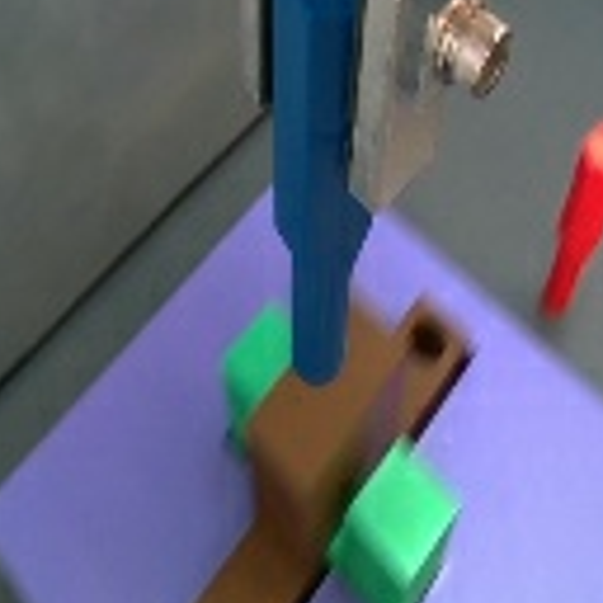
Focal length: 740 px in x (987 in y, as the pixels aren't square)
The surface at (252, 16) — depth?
~14.3cm
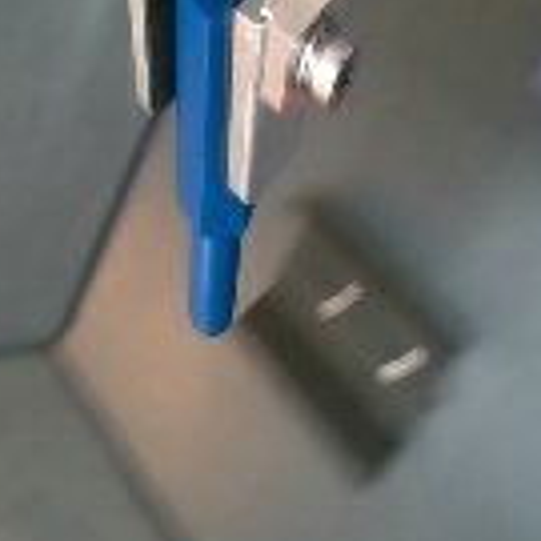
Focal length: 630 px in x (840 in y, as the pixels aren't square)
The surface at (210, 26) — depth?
~12.6cm
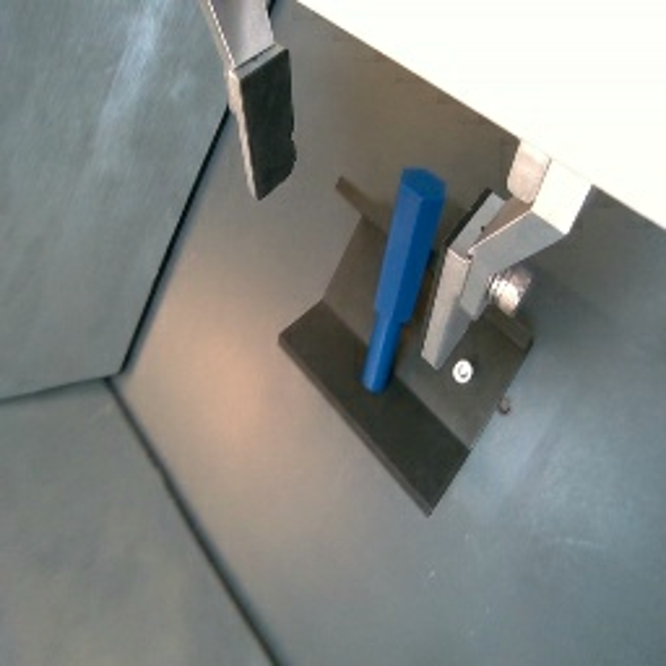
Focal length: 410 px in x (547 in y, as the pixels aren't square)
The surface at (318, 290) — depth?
~28.9cm
